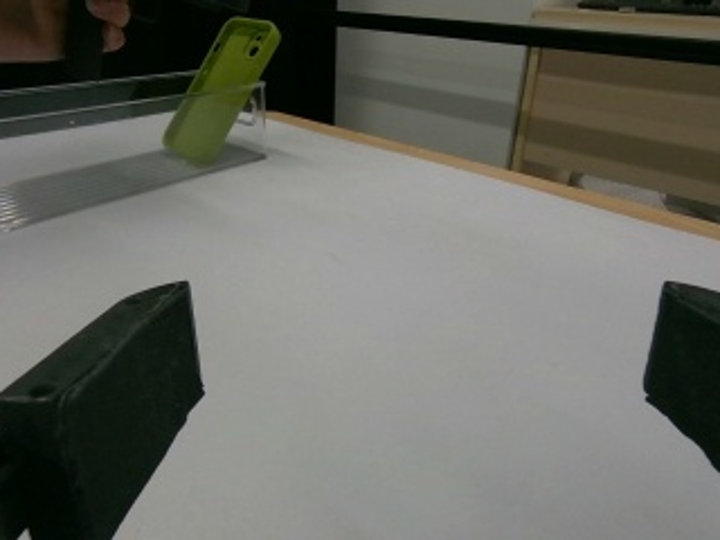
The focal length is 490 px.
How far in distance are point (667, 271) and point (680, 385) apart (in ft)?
0.916

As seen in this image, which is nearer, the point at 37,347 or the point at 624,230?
the point at 37,347

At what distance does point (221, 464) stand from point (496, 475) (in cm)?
10.2

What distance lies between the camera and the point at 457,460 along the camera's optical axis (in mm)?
187

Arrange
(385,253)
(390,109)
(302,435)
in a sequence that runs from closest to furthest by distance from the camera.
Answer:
(302,435) < (385,253) < (390,109)

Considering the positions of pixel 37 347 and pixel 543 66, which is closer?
pixel 37 347

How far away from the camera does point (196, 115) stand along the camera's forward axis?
429mm

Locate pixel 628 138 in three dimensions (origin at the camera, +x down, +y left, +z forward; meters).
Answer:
(-0.366, -0.747, 1.324)

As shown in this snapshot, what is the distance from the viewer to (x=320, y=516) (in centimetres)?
16.6

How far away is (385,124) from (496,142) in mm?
442

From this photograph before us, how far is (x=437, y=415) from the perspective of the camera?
8.11 inches

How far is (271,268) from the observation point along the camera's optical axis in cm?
31.0

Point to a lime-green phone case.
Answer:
(221, 86)

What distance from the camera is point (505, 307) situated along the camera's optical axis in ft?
0.913

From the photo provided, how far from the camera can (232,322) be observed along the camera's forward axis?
0.260 m

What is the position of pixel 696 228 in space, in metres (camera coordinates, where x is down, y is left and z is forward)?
(-0.038, -0.305, 0.429)

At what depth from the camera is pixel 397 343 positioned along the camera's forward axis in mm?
248

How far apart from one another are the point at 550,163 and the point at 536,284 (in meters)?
1.337

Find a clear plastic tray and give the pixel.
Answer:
[70,169]
